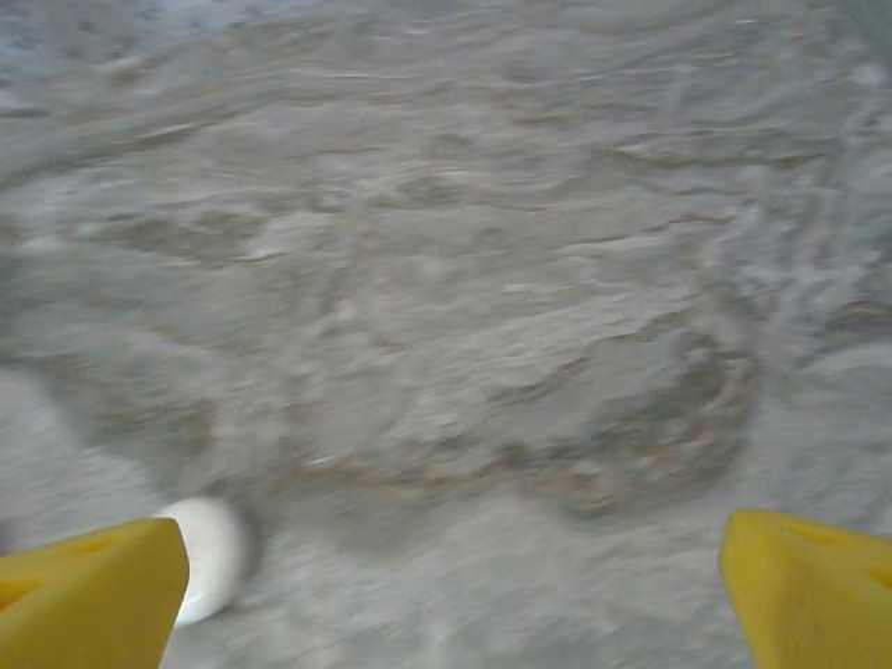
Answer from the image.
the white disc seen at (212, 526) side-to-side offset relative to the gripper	Left by 10 centimeters.
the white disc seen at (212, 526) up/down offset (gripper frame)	Down by 9 centimeters.
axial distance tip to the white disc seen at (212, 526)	10 centimeters.
